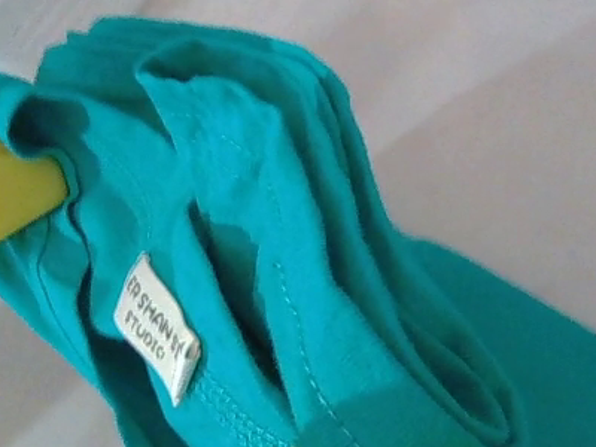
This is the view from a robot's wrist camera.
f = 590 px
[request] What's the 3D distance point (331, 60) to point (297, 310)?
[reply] It's about 36.2 cm.
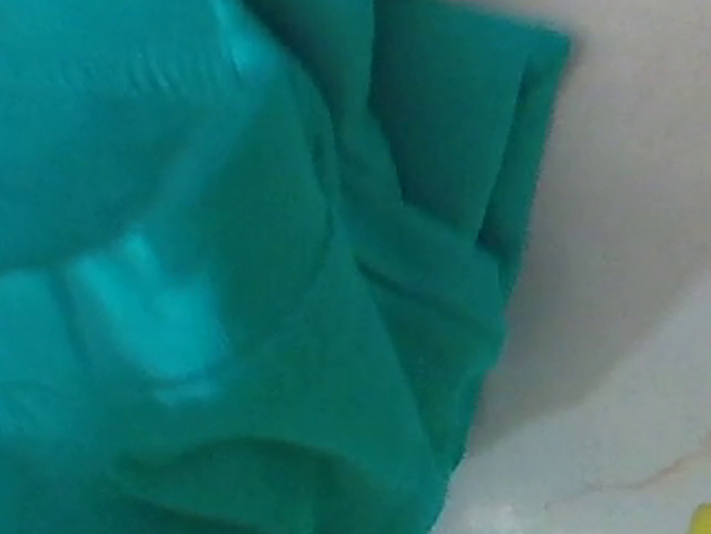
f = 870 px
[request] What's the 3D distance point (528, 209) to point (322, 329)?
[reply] It's about 4.4 cm.
